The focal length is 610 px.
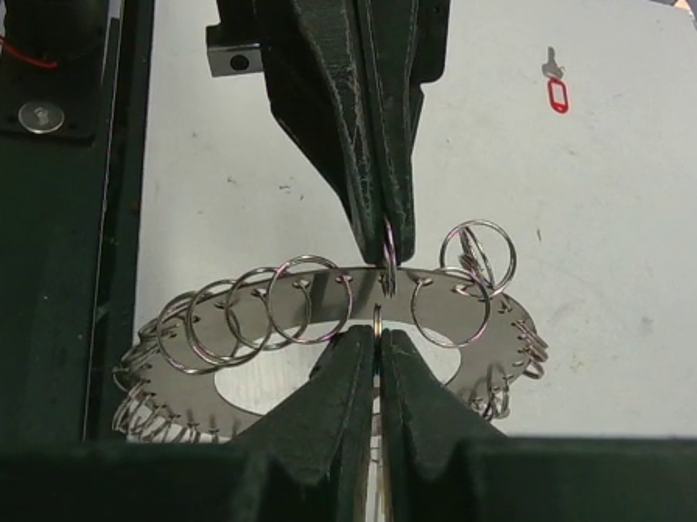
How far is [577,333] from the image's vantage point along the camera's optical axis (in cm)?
52.1

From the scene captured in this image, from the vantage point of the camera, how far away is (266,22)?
0.179 metres

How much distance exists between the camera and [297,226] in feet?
1.610

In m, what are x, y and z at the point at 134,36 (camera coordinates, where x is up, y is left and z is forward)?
(0.192, 0.182, 0.535)

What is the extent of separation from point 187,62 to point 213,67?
14.24 inches

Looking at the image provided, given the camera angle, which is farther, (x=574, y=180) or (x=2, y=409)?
(x=574, y=180)

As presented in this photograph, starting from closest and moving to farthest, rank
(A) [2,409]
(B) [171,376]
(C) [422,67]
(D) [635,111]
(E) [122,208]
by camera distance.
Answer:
1. (B) [171,376]
2. (C) [422,67]
3. (A) [2,409]
4. (E) [122,208]
5. (D) [635,111]

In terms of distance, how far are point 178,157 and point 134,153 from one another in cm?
3.2

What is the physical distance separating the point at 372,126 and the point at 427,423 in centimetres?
8.7

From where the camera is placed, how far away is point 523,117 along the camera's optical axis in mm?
628

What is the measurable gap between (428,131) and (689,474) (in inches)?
22.39

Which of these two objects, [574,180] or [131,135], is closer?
[131,135]

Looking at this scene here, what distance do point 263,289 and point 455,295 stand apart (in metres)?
0.055

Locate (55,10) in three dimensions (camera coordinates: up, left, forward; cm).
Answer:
(17.9, 20.8, 44.8)

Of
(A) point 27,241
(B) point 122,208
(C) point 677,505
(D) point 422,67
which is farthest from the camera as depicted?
(B) point 122,208

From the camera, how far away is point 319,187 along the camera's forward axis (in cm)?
51.4

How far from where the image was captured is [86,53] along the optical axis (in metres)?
0.494

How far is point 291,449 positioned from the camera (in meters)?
0.076

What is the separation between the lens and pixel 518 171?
0.590m

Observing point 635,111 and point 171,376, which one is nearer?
point 171,376

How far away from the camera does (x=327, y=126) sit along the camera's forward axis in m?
0.181

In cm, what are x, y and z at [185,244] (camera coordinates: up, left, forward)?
(1.2, 11.8, 45.7)

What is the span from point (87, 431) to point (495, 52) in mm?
543
